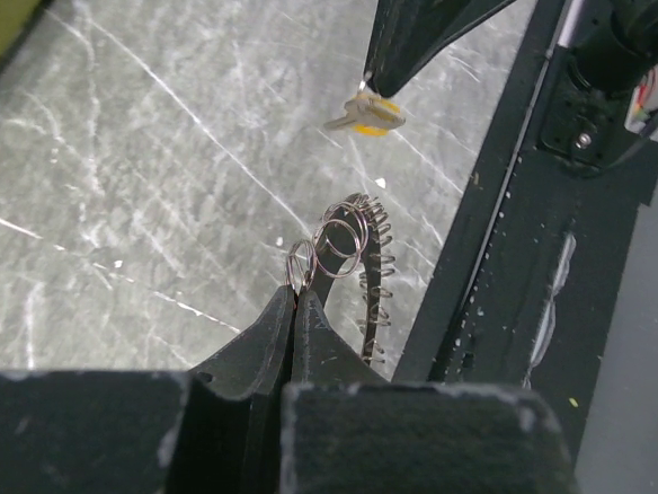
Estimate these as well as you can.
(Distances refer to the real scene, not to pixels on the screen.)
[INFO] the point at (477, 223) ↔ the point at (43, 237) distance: 389 millimetres
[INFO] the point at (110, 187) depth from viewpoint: 397 millimetres
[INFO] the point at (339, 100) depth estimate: 425 millimetres
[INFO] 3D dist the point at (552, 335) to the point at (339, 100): 283 millimetres
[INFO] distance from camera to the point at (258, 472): 61 millimetres
